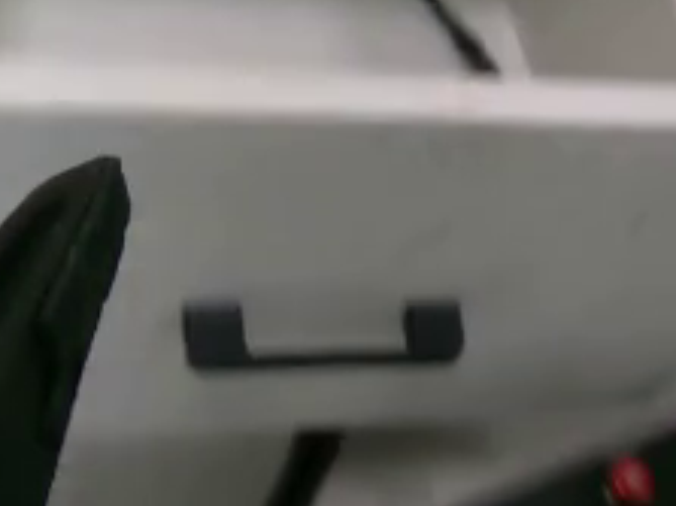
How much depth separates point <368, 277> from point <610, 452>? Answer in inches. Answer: 10.6
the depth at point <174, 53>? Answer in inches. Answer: 20.2
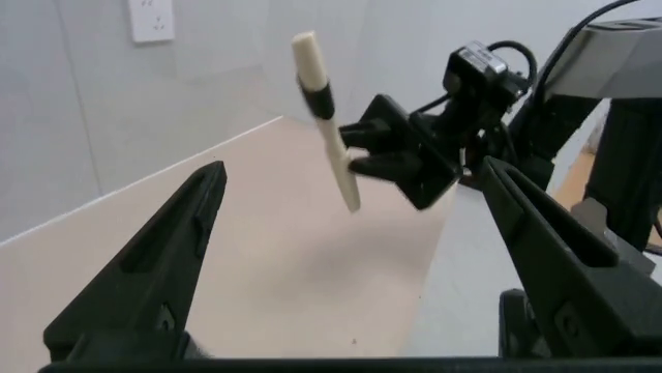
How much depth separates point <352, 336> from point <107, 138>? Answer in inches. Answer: 5.0
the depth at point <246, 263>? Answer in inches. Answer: 23.2
